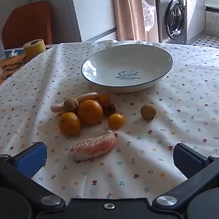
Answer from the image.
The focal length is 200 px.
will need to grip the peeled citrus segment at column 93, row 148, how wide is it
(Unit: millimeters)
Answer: 29 millimeters
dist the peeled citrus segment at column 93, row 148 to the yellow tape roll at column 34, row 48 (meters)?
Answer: 0.516 meters
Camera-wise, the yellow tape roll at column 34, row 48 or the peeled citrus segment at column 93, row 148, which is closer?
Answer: the peeled citrus segment
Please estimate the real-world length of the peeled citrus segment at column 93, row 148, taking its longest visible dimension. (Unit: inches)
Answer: 2.9 inches
